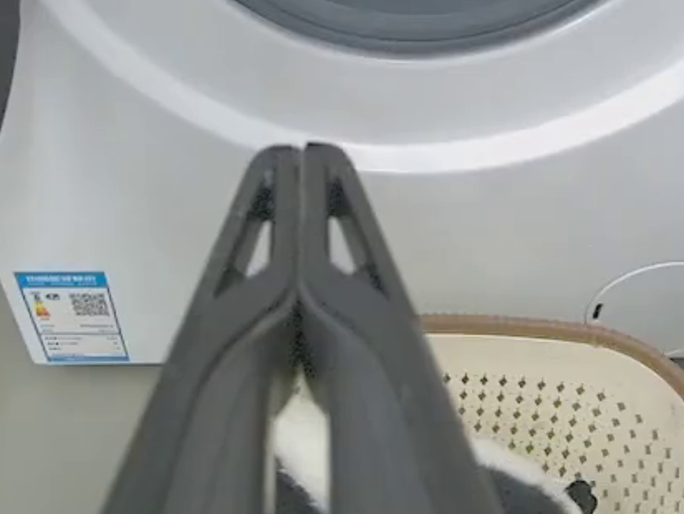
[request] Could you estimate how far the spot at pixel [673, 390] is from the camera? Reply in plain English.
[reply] Maybe 0.51 m.
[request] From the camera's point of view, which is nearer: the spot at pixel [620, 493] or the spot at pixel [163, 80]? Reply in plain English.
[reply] The spot at pixel [163, 80] is closest.
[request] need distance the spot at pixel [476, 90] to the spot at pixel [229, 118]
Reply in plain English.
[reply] I get 0.16 m.
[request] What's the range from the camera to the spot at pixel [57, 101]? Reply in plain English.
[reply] The spot at pixel [57, 101] sits about 0.48 m away.
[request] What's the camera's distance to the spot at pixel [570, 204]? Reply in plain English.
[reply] Looks like 0.55 m.
